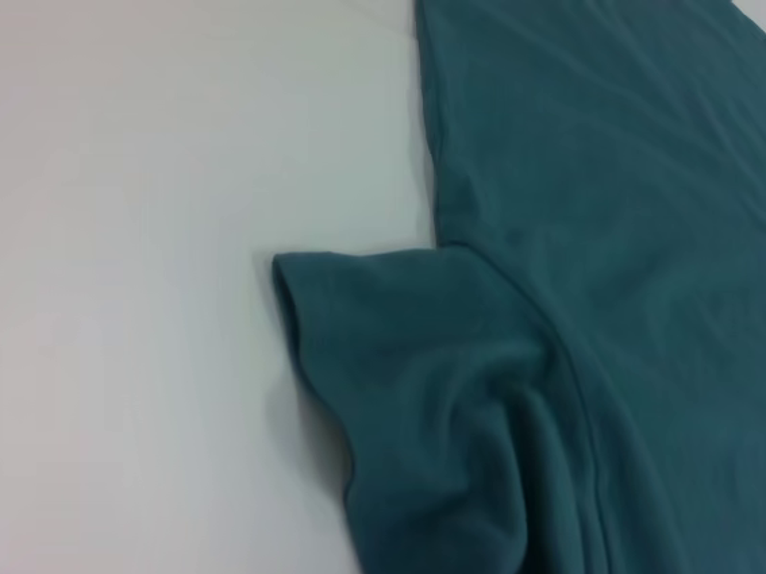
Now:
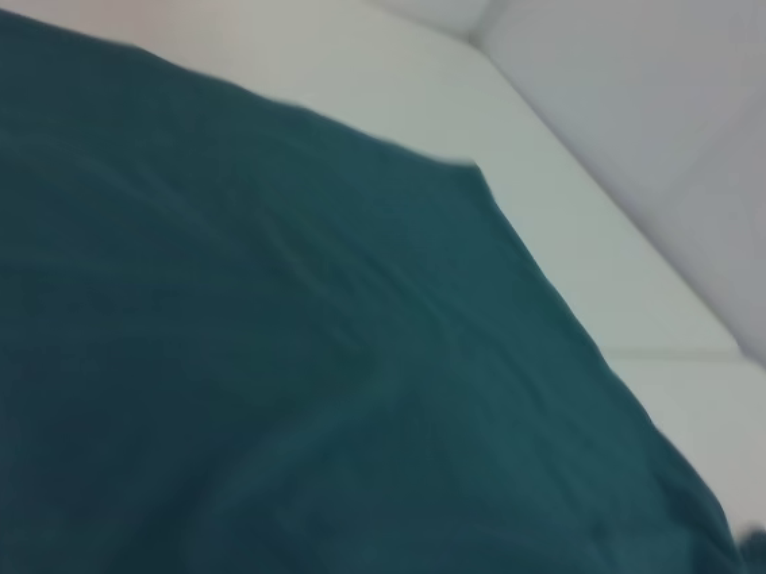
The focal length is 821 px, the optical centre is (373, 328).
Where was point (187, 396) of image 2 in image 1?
[637, 192]
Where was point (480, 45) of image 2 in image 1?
out of view
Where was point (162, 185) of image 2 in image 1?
[623, 27]
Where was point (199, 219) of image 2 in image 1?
[649, 64]
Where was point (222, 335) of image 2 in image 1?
[663, 160]
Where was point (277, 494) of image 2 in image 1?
[704, 297]
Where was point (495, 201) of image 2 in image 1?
out of view
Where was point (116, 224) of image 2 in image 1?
[590, 42]
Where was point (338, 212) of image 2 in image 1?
[757, 107]
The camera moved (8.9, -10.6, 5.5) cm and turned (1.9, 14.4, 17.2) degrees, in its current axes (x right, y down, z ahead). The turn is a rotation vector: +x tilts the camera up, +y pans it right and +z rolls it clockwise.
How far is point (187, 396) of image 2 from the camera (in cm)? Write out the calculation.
Same point in image 1: (637, 192)
Lens distortion: small
With the camera's turn undone = (637, 192) rotated by (-1.9, -14.4, -17.2) degrees = (379, 186)
Shift in y = 186 - 396 = -210 px
Pixels from centre = 186 - 328 = -142 px
Depth = (focal length * move down - pixels from centre * move ahead) / shift = (821 * (-10.6) - (-142) * 5.5) / (-210) = (-8702.6 - (-781)) / (-210) = -7921.6 / (-210) = 37.7 cm
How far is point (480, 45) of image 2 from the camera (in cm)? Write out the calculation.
Same point in image 1: out of view, so can't triangulate
Depth by eye: about 115.9 cm
